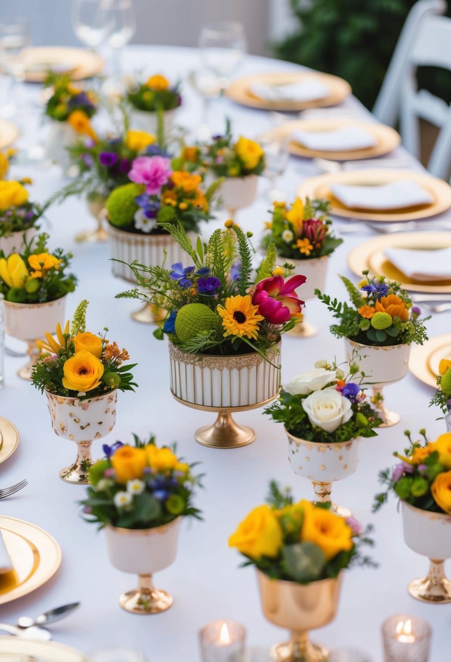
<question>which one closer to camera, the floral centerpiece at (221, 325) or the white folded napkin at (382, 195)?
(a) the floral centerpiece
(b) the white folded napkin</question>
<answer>(a)</answer>
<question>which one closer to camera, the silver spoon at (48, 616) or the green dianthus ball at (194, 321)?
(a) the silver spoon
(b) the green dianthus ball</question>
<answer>(a)</answer>
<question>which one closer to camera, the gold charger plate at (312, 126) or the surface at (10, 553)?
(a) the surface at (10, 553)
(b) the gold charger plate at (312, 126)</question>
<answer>(a)</answer>
